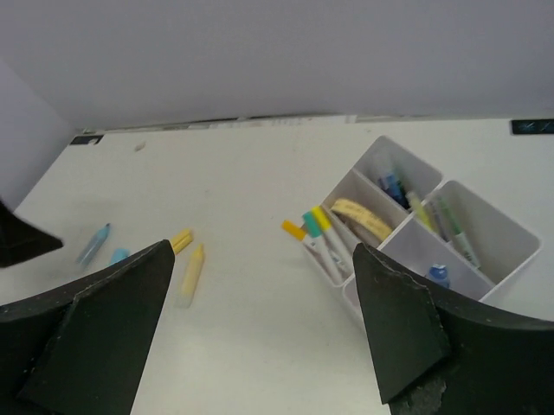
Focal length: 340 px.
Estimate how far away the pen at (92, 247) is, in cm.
59.2
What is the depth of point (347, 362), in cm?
38.2
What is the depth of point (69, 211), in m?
0.712
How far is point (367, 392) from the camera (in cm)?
35.9
